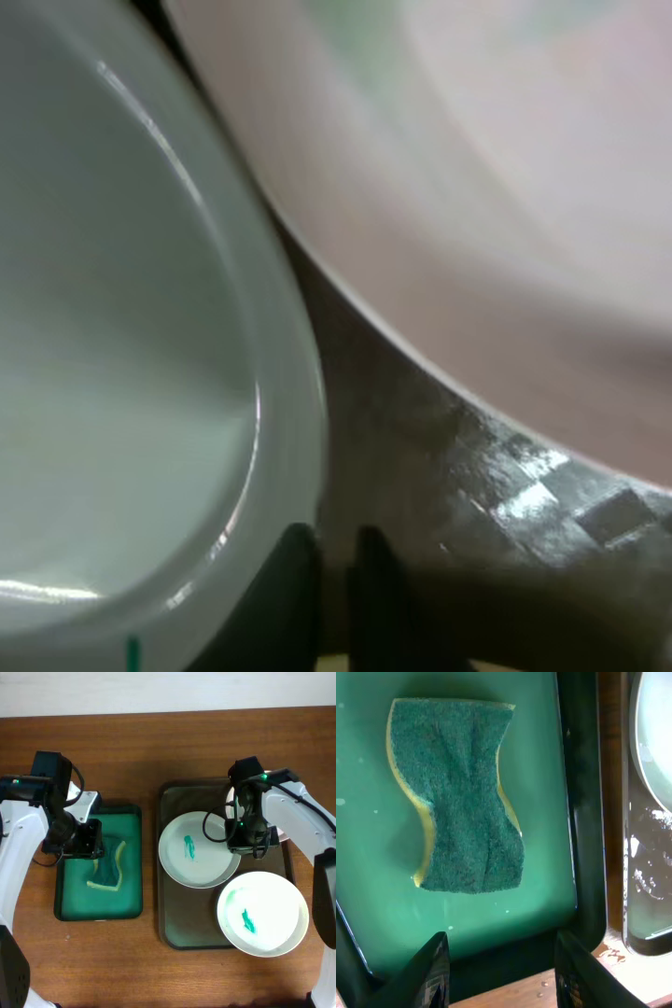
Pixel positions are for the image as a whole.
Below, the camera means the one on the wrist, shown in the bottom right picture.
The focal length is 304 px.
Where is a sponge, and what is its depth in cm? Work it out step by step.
Pixel: (457, 793)
Edge pixels: (449, 699), (461, 892)
Size in pixels = √((461 - 449)² + (892 - 699)²) = 193 px
Real size ≈ 11.4 cm
Depth = focal length · real size / size in pixels = 304 · 11.4 / 193 = 18.0 cm
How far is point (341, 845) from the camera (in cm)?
19.4
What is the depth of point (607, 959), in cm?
30.1
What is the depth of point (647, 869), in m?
0.27
